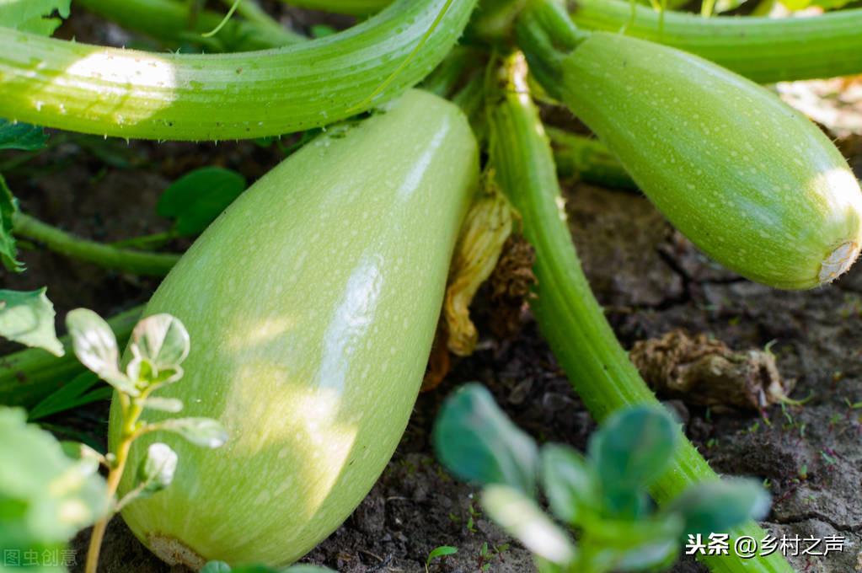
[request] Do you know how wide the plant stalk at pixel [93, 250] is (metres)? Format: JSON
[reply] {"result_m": 0.011}
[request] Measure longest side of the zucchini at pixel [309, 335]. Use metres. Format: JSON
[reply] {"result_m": 0.194}
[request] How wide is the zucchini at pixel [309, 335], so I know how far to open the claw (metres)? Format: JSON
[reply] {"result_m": 0.100}
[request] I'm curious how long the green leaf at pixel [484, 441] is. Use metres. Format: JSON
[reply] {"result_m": 0.032}
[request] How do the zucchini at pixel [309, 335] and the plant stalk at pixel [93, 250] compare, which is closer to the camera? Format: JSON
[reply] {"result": "zucchini"}
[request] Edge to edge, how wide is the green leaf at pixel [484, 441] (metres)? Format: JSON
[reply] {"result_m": 0.020}
